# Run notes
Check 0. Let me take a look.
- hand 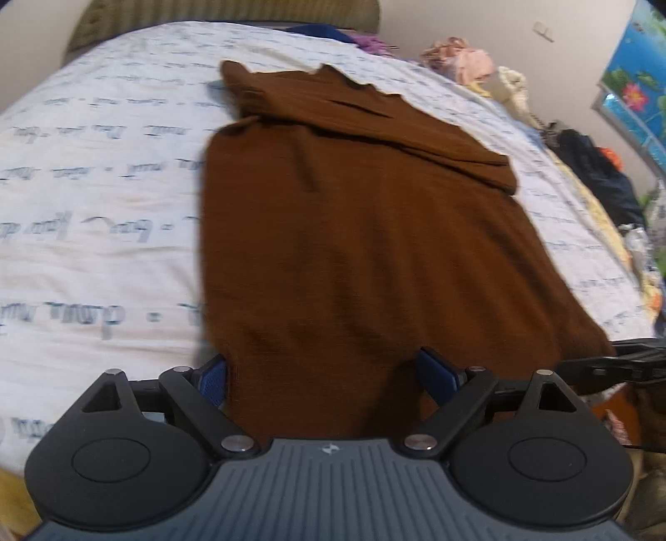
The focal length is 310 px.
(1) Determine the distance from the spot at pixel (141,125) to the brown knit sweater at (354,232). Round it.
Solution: 23 cm.
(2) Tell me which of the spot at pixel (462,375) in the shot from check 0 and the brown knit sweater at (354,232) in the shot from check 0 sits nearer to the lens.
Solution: The spot at pixel (462,375) in the shot from check 0.
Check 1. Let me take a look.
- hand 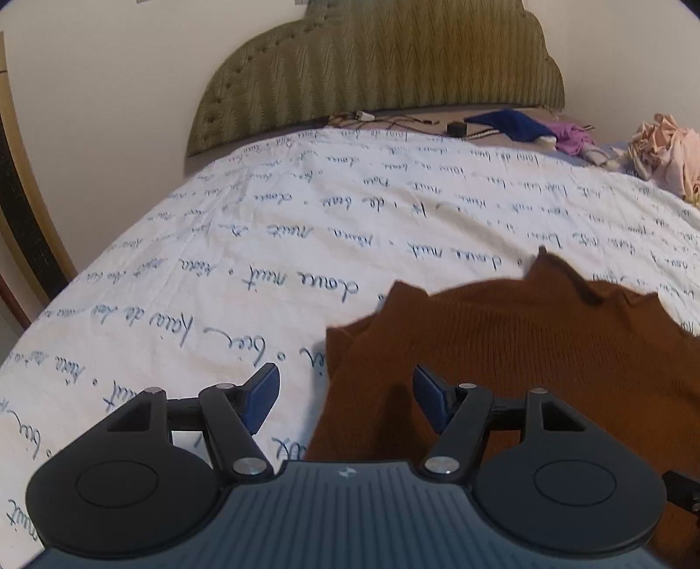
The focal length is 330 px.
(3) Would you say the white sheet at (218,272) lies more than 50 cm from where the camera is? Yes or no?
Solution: No.
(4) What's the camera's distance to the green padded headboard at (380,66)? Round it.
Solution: 87 cm.
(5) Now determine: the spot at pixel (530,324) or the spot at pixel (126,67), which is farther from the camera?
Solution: The spot at pixel (126,67).
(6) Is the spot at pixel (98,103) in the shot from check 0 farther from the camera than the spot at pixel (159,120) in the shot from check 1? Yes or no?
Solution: No.
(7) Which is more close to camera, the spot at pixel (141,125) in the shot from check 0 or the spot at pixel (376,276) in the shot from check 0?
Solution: The spot at pixel (376,276) in the shot from check 0.
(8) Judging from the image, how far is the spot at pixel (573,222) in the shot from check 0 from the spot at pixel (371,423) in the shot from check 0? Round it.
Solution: 56 cm.
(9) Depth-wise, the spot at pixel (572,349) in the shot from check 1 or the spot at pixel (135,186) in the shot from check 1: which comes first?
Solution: The spot at pixel (572,349) in the shot from check 1.
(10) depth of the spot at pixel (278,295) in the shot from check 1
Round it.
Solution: 25 cm.
